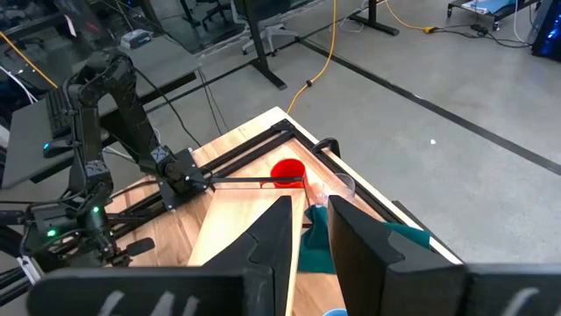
How far off is the spot at (53, 251) from the spot at (233, 251), in cm?
=> ~90.8 centimeters
How far away does the spot at (401, 254) sit from the point where this was shot, in cm?
=> ~6.3 centimeters
From the camera's point of view, is the spot at (53, 251) or the spot at (233, 251) farther away?
=> the spot at (53, 251)
what depth is the spot at (390, 35) at
Answer in cm.
=> ~309.1 centimeters
Distance from camera: which is greater, the spot at (477, 235) or the spot at (349, 243)?
=> the spot at (477, 235)
From where this photo was taken, how far away is the spot at (543, 262), in cm?
=> ~129.8 centimeters
